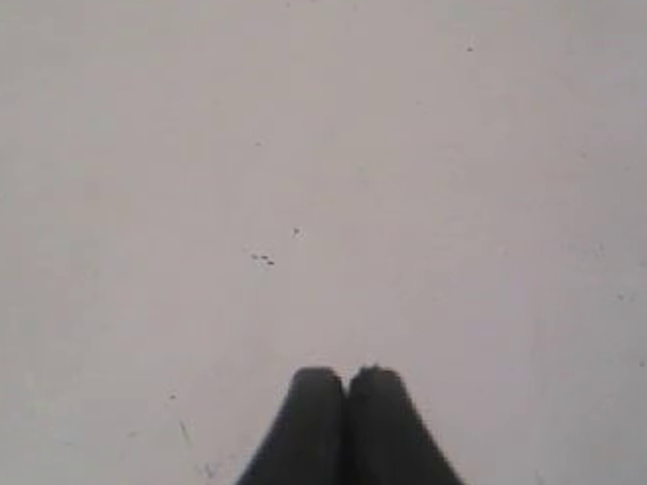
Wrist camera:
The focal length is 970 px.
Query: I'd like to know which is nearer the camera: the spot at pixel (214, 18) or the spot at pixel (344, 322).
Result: the spot at pixel (344, 322)
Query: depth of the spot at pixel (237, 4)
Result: about 17.1 inches
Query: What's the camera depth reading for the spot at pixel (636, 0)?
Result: about 15.7 inches
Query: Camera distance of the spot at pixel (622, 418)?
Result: about 10.2 inches
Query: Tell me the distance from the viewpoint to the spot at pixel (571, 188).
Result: about 12.7 inches
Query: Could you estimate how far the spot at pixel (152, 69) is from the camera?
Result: about 15.9 inches
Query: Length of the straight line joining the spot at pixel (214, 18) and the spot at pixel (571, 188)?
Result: about 7.4 inches
